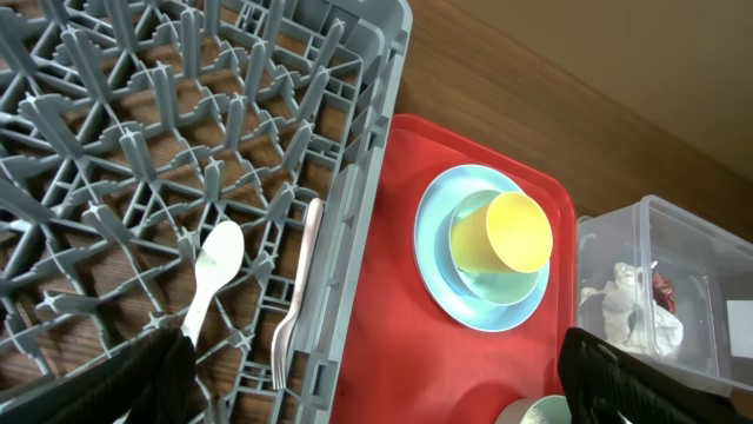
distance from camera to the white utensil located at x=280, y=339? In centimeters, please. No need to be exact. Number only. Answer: 31
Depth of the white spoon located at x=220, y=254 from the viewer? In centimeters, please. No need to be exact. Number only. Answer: 29
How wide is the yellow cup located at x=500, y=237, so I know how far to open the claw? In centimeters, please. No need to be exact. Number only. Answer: 9
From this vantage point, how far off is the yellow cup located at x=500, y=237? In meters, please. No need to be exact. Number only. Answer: 0.34
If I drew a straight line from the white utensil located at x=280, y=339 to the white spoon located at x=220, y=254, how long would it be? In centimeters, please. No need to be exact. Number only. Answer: 9
